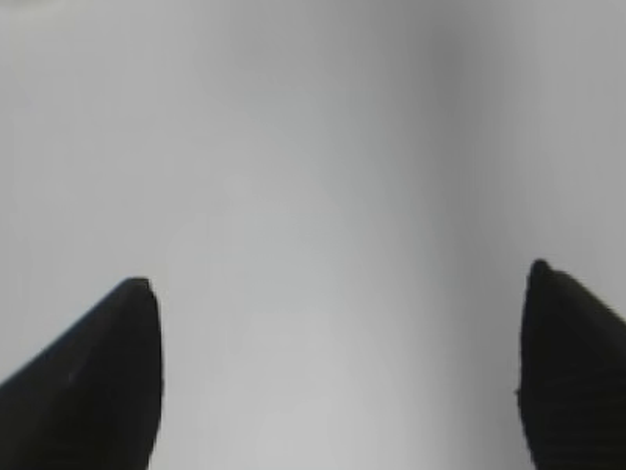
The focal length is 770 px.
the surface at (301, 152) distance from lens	36.0cm
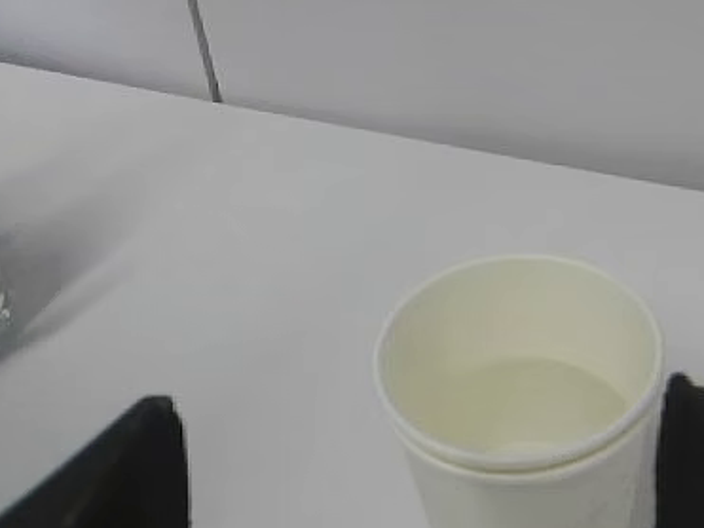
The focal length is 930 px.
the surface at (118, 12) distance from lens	60.6cm
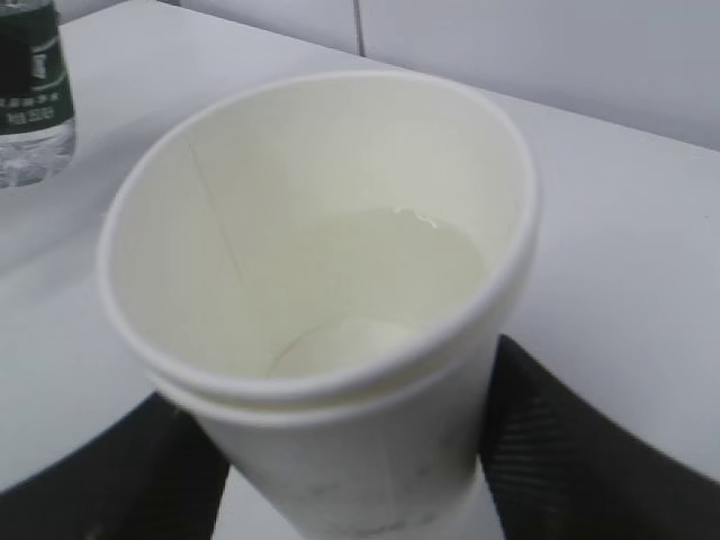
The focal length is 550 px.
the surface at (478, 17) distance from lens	36.8cm
